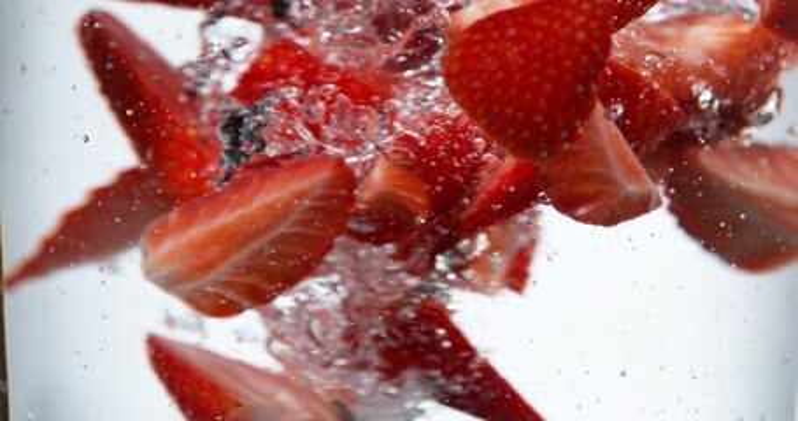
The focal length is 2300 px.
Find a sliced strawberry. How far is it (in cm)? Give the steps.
Pixel: (249, 235)
Endpoints: (153, 281), (355, 183)
Apparent span = √((355 - 153)² + (281 - 183)²) = 225 px
Real span ≈ 3.4 cm
Distance = focal length · real span / apparent span = 2300 · 3.4 / 225 = 34.8 cm
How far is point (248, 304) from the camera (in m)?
0.353
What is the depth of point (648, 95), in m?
0.347
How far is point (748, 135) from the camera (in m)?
0.371
